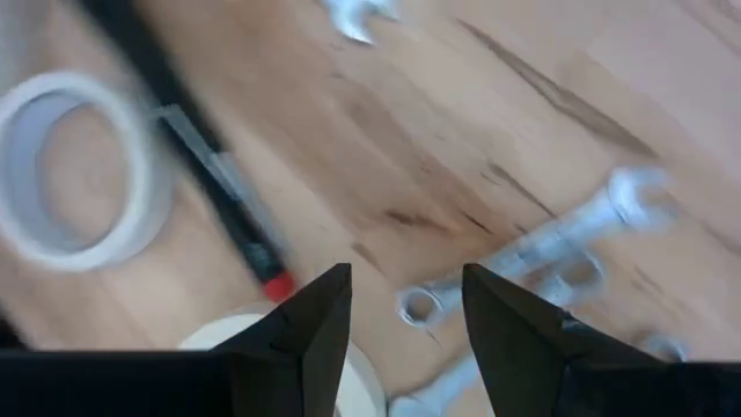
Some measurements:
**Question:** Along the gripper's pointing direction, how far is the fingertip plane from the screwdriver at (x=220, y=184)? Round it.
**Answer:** 8cm more.

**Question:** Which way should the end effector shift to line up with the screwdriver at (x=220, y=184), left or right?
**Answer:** Should be left.

